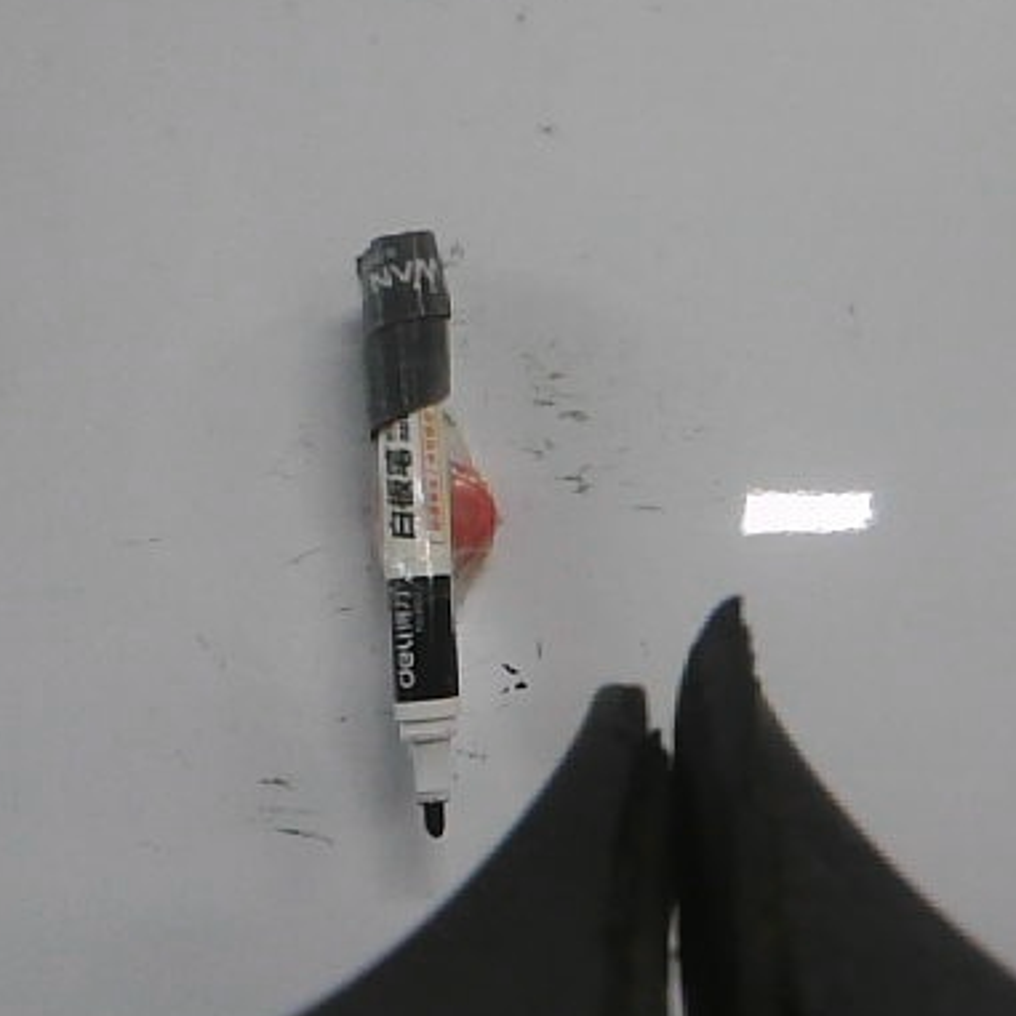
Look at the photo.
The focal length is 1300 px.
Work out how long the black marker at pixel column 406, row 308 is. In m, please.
It's about 0.13 m long.

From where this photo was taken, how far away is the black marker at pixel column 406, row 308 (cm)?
The camera is 30 cm from the black marker at pixel column 406, row 308.

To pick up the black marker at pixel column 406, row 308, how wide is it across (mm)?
It's about 15 mm across.

